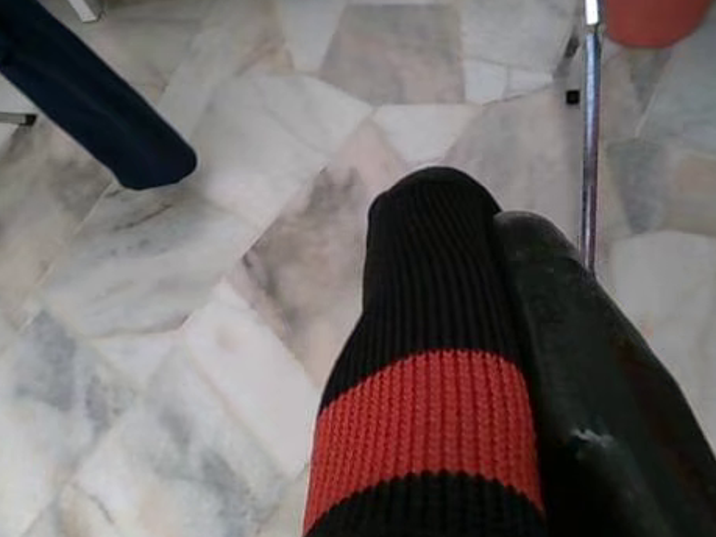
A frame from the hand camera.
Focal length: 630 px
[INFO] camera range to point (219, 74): 1.228 meters
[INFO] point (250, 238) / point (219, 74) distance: 0.393 meters
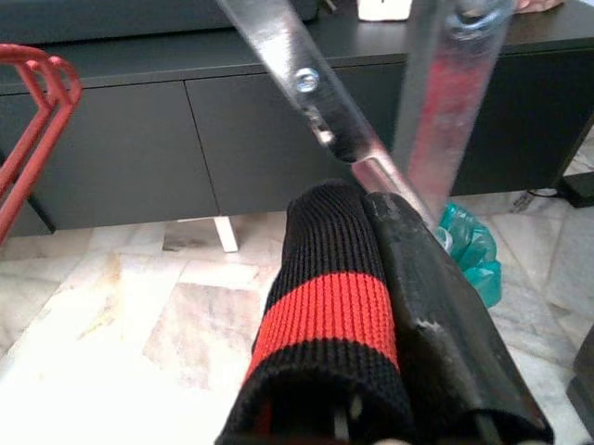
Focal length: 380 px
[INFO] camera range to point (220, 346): 0.844 meters
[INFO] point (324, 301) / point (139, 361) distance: 0.902 meters
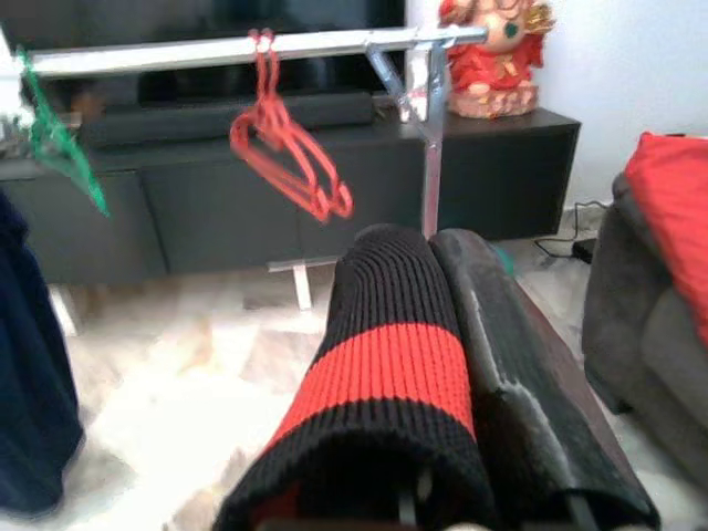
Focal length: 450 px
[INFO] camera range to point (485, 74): 1.263 meters
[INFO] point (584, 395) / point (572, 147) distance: 1.300 meters
